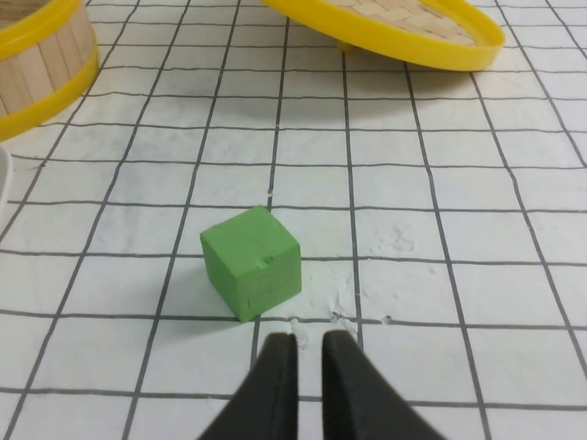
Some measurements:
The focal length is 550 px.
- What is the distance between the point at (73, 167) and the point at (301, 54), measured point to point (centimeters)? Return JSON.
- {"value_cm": 21.2}
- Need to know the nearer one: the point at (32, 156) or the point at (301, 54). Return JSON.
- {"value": "point at (32, 156)"}
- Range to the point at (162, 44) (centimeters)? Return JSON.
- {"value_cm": 47.7}
